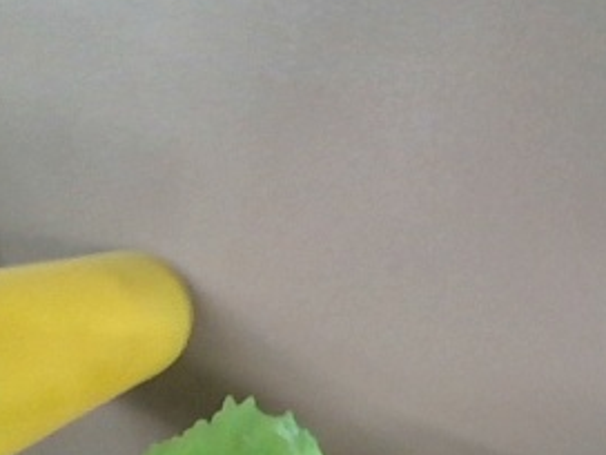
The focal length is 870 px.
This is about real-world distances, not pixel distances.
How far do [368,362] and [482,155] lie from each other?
3.19 inches

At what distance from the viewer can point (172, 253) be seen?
12.31 inches

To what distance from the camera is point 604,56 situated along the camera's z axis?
0.923ft

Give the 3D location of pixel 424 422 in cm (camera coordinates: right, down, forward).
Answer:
(4.2, 6.8, 29.4)

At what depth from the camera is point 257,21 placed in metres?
0.305

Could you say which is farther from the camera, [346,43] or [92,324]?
[346,43]

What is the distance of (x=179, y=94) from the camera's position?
0.311 m

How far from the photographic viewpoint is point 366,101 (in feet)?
0.976

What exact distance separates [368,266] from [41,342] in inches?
4.61

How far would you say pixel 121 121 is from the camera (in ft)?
1.036

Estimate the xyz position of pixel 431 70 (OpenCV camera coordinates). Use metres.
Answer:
(0.043, -0.052, 0.293)

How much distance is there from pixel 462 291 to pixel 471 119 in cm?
5.8

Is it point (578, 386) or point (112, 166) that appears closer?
point (578, 386)

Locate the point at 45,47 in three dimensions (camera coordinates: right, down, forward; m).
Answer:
(-0.088, -0.061, 0.321)

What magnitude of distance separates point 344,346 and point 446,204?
61 millimetres

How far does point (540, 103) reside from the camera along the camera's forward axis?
0.286 metres

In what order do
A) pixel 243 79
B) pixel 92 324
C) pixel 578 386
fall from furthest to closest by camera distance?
pixel 243 79 > pixel 578 386 > pixel 92 324

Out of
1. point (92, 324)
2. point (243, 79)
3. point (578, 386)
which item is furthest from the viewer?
point (243, 79)

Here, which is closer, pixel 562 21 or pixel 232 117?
pixel 562 21

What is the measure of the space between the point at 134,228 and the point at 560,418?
0.163m

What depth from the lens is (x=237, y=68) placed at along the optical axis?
30.7cm

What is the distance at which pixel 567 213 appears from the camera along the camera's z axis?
0.284 meters

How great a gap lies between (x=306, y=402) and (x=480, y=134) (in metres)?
0.110
